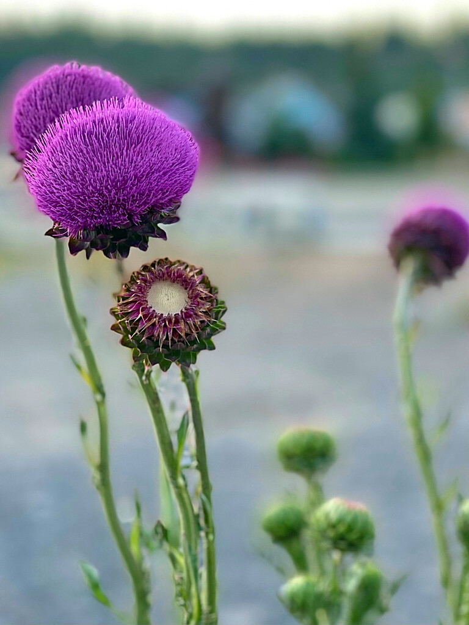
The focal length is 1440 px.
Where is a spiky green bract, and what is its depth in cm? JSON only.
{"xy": [163, 326], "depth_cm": 53.7}
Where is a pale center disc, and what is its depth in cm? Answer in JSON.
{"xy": [167, 296], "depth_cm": 54.3}
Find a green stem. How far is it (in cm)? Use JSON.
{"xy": [416, 420], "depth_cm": 68.4}
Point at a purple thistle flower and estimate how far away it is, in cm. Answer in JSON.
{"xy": [112, 175], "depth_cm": 53.1}
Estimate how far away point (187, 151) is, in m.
0.549
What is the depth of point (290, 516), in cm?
71.5
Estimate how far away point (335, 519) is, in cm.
65.8
